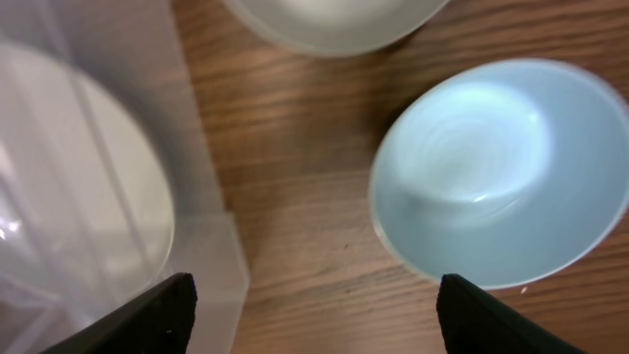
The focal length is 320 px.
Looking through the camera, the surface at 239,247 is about 24.2 centimetres away.
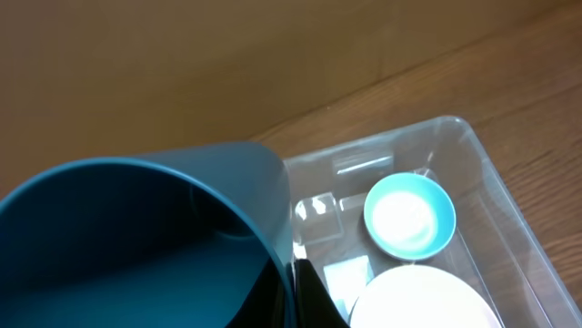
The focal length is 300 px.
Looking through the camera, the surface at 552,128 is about 48.6 centimetres away.
